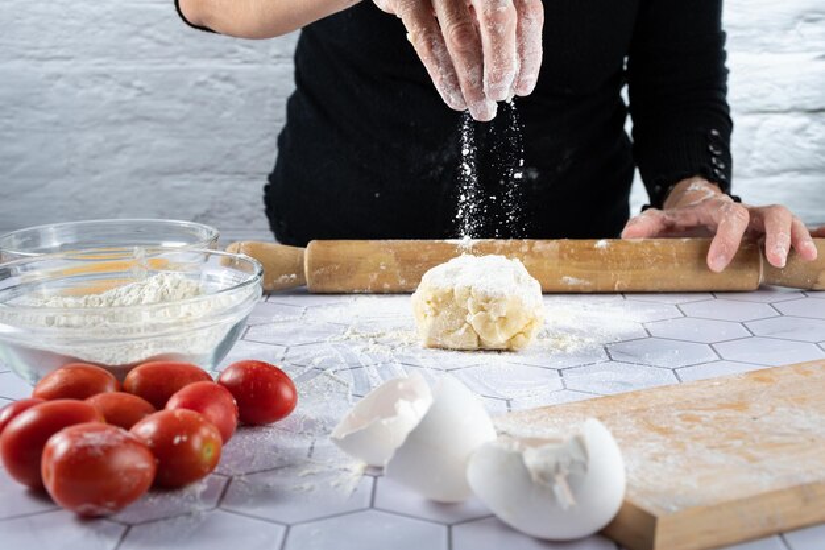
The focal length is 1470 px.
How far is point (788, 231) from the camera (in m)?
0.912
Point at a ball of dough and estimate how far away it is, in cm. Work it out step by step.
Location: (479, 305)
Edges: (413, 306), (542, 302)
Size in the image = √((542 − 413)² + (306 − 302)²) = 129 px
Real size ≈ 6.9 cm
Distance from the camera = focal length × real size ÷ size in the image = 1470 × 6.9 ÷ 129 = 78.6 cm
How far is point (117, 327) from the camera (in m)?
0.667
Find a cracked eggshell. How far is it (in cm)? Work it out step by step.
Location: (552, 482)
Edges: (469, 483), (625, 482)
Size in the image = √((625 − 469)² + (483 − 482)²) = 156 px
Real size ≈ 5.9 cm
Distance from the camera = focal length × real size ÷ size in the image = 1470 × 5.9 ÷ 156 = 55.6 cm
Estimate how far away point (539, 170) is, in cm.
107.0
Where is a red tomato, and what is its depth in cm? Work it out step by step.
Location: (96, 468)
Edges: (42, 466), (154, 471)
Size in the image = √((154 − 42)² + (471 − 466)²) = 112 px
Real size ≈ 4.3 cm
Distance from the camera = focal length × real size ÷ size in the image = 1470 × 4.3 ÷ 112 = 56.4 cm
